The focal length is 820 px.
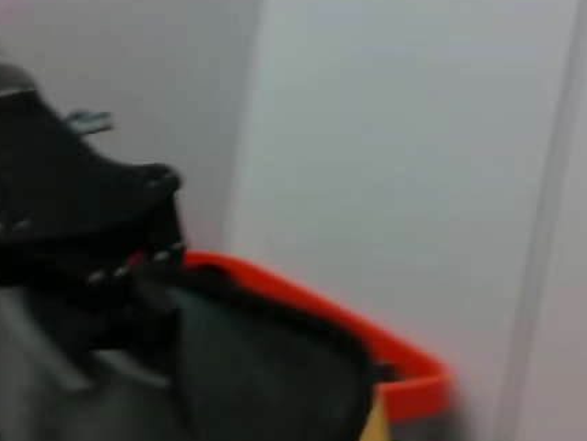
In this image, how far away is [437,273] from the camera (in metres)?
0.67

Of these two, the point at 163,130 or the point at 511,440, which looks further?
the point at 163,130

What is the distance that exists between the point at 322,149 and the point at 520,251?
10.03 inches

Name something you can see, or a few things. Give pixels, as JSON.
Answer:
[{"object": "towel", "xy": [232, 418]}]

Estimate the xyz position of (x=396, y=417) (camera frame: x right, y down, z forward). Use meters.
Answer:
(0.067, 0.128, 0.543)

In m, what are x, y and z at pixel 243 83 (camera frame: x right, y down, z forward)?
(-0.051, -0.141, 0.850)

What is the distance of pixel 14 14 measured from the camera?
2.347 ft

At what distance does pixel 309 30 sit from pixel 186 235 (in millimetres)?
244

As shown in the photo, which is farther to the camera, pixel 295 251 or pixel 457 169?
pixel 295 251

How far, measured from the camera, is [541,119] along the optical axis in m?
0.59

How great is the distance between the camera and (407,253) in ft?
2.29

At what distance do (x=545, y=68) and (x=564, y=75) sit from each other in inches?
0.68

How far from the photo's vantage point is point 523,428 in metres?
0.59

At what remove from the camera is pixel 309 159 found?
0.81 metres

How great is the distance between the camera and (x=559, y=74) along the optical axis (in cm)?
58.2

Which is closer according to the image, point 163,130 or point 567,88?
point 567,88

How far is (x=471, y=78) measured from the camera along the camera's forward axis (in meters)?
0.65

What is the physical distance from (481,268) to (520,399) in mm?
99
